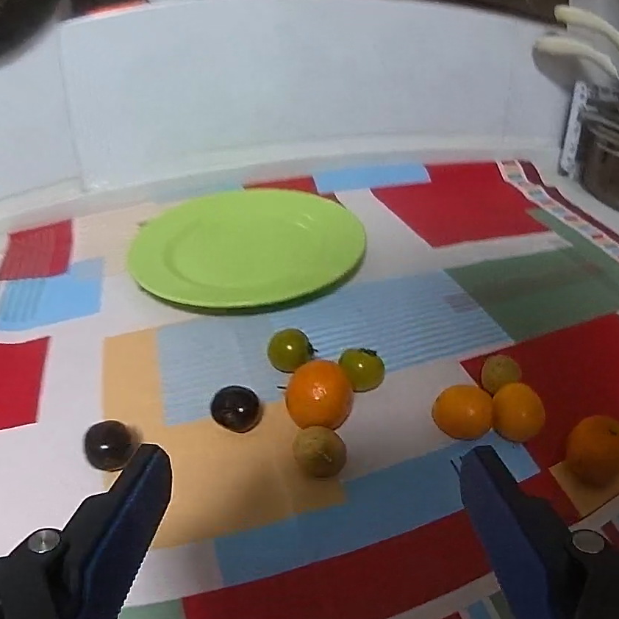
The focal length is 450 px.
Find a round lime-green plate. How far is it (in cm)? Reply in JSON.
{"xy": [232, 248], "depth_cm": 41.4}
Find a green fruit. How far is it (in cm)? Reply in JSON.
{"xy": [363, 365], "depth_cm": 27.0}
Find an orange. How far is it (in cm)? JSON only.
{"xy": [318, 395], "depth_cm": 23.8}
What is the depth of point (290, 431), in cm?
25.7
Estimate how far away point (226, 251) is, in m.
0.411
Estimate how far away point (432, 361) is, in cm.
30.3
